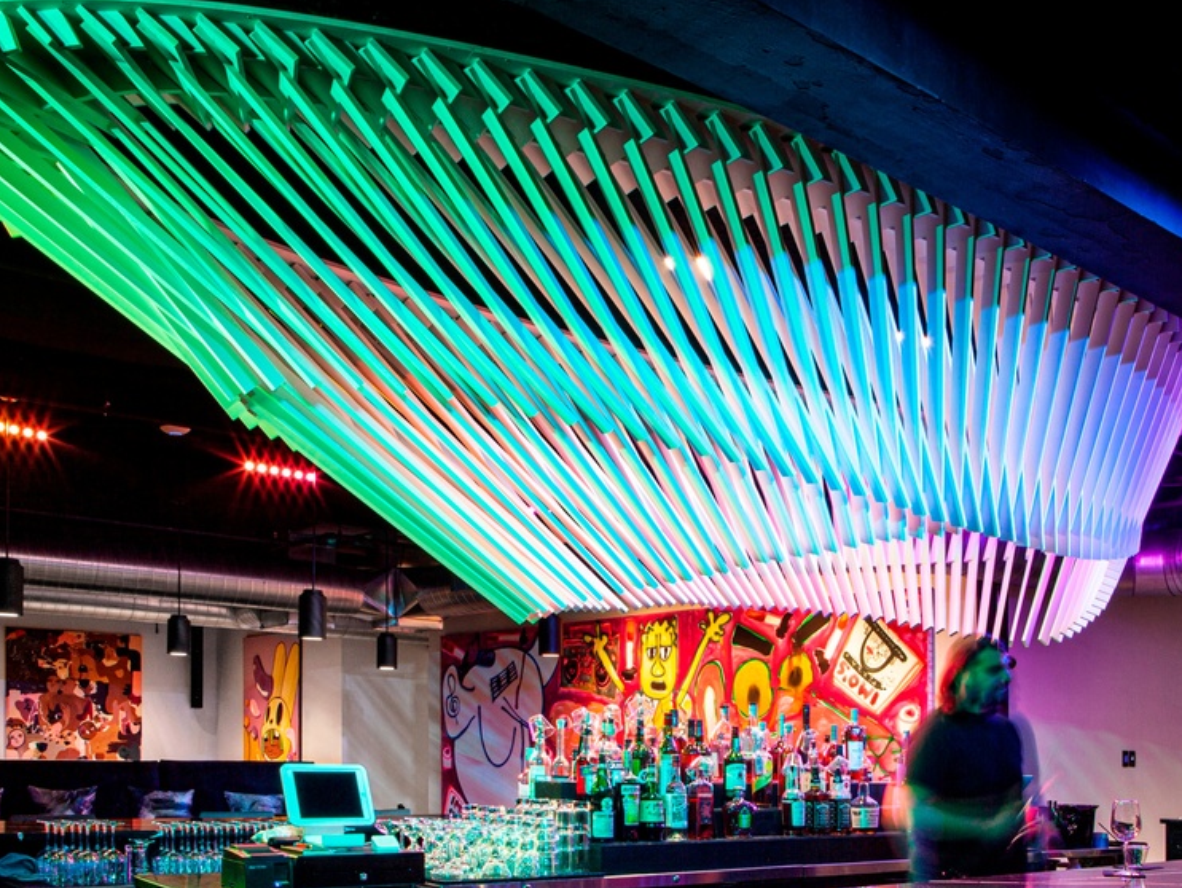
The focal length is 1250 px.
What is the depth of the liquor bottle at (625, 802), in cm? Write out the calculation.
Edge pixels: (627, 772), (626, 840)
Actual size: about 28.0 cm
Apparent size = sqrt((627 - 626)^2 + (840 - 772)^2) = 68 px
Distance = focal length * actual size / apparent size = 1250 * 28.0 / 68 = 514.7 cm
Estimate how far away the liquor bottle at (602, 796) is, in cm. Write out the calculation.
Edge pixels: (598, 763), (604, 840)
Actual size: about 31.6 cm
Apparent size = sqrt((604 - 598)^2 + (840 - 763)^2) = 77 px
Distance = focal length * actual size / apparent size = 1250 * 31.6 / 77 = 513.0 cm
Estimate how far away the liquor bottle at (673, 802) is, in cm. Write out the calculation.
Edge pixels: (668, 756), (678, 838)
Actual size: about 36.2 cm
Apparent size = sqrt((678 - 668)^2 + (838 - 756)^2) = 83 px
Distance = focal length * actual size / apparent size = 1250 * 36.2 / 83 = 545.2 cm
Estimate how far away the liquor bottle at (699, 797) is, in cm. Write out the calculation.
Edge pixels: (701, 756), (701, 839)
Actual size: about 37.2 cm
Apparent size = 839 - 756 = 83 px
Distance = focal length * actual size / apparent size = 1250 * 37.2 / 83 = 560.2 cm
